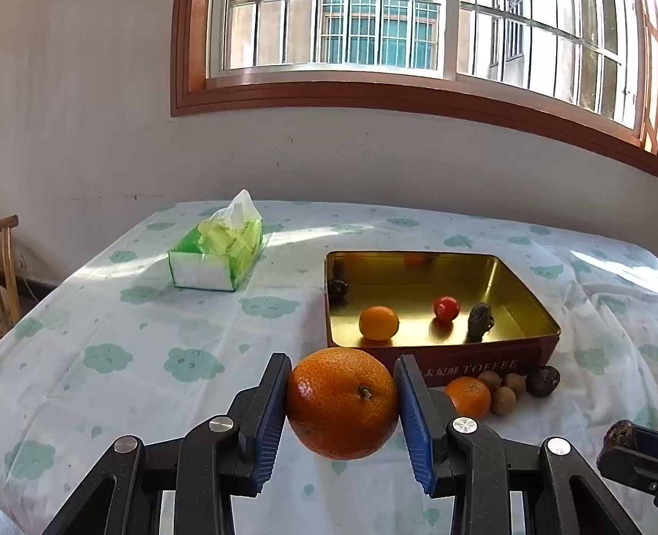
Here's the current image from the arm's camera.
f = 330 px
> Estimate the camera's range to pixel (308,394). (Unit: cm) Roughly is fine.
It's about 10cm away.
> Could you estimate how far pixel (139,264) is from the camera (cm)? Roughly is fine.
I'd say 47cm.
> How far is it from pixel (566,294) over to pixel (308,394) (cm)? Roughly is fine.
Around 47cm, point to point.
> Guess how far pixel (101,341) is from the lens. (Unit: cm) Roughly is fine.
About 30cm.
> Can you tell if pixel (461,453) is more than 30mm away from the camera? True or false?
true
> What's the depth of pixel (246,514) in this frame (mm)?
Depth: 166mm.
